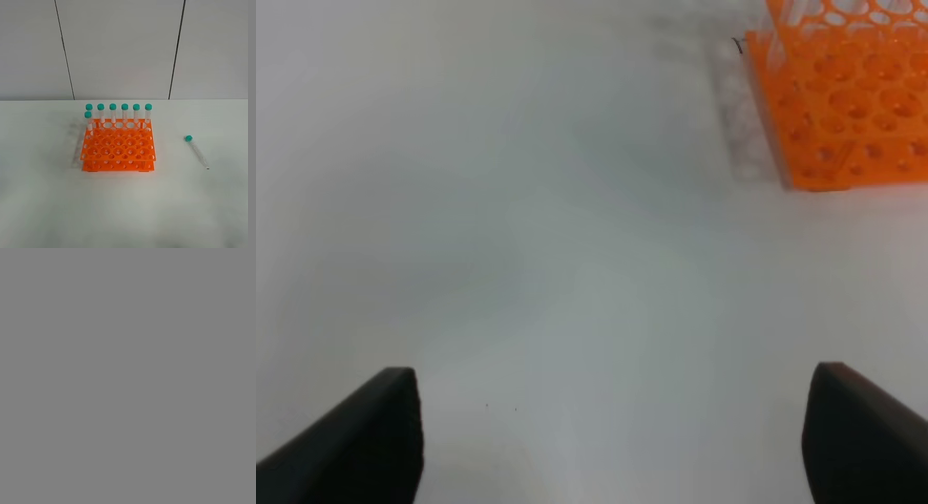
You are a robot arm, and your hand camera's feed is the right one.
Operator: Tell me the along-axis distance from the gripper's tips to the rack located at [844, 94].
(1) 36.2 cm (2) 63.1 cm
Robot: (1)
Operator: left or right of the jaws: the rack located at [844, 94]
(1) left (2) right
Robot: (2)
